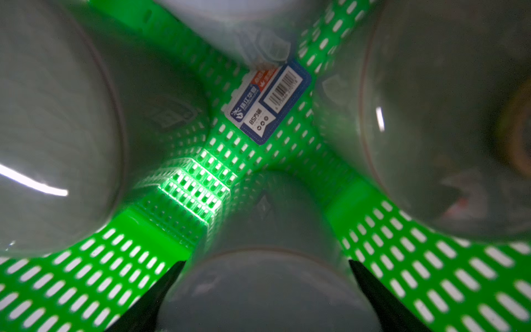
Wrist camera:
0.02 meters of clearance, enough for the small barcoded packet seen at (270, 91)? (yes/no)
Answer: No.
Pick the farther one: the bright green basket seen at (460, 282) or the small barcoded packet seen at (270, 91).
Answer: Between the bright green basket seen at (460, 282) and the small barcoded packet seen at (270, 91), the one lying at greater depth is the small barcoded packet.
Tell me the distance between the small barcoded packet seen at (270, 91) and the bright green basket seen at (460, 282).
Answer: The direct distance between the small barcoded packet seen at (270, 91) and the bright green basket seen at (460, 282) works out to 12.9 centimeters.
